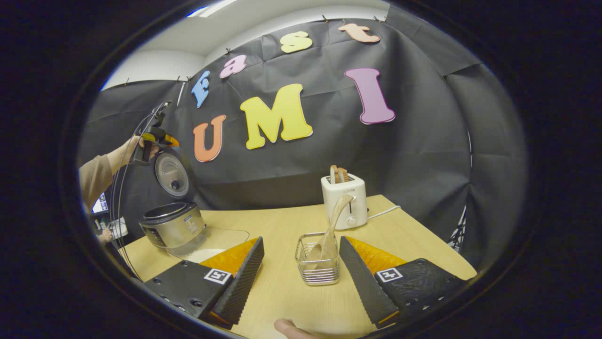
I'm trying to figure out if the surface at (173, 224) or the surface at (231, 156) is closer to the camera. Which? the surface at (173, 224)
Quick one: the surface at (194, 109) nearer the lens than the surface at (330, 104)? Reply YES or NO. NO
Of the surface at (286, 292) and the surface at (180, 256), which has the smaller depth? the surface at (286, 292)
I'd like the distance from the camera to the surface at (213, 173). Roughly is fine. around 33 in
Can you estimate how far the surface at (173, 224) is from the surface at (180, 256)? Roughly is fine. around 5 in
